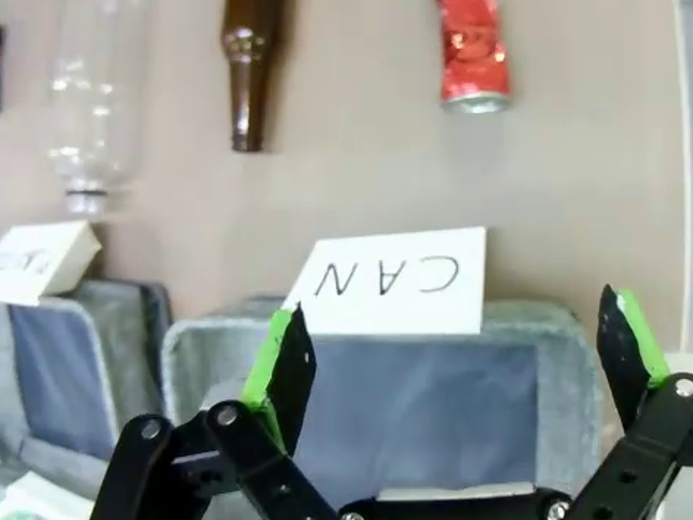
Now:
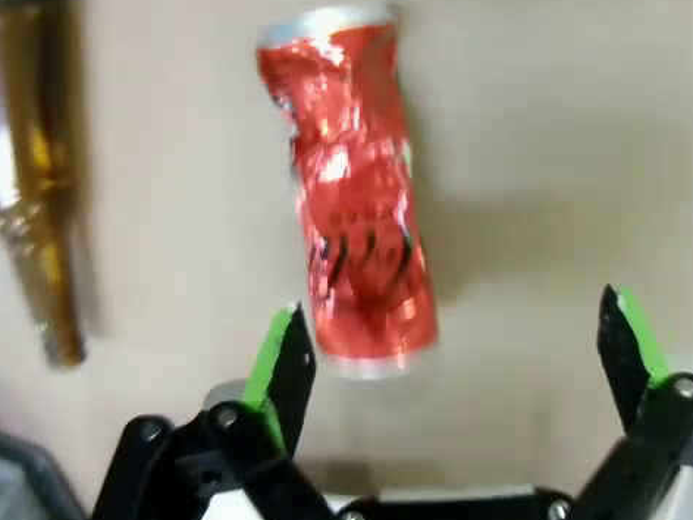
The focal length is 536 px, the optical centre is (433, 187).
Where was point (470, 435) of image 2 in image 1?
[524, 209]
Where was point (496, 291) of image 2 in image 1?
[538, 102]
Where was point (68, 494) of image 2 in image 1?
[167, 331]
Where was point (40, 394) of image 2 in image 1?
[182, 223]
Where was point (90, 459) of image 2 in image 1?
[208, 283]
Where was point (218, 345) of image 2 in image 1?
[359, 148]
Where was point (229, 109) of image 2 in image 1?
[392, 5]
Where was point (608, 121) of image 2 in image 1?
[592, 12]
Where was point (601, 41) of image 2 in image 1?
out of view
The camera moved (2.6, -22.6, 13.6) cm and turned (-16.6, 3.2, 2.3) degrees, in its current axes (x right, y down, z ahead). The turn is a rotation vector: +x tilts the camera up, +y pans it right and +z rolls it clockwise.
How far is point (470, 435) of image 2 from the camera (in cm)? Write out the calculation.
In image 1: (524, 209)
Lens distortion: too large to triangulate
Depth ~ 25.2 cm
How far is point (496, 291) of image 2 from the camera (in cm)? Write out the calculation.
In image 1: (538, 102)
Lens distortion: small
Without the rotation = (538, 102) rotated by (16.6, -3.2, -2.3) degrees = (508, -72)
Shift in y = -72 - 291 = -363 px
Pixels from centre = -72 - 187 = -259 px
Depth = (focal length * move down - pixels from centre * move ahead) / shift = (536 * (-22.6) - (-259) * 13.6) / (-363) = (-12113.6 - (-3522.4)) / (-363) = -8591.2 / (-363) = 23.7 cm
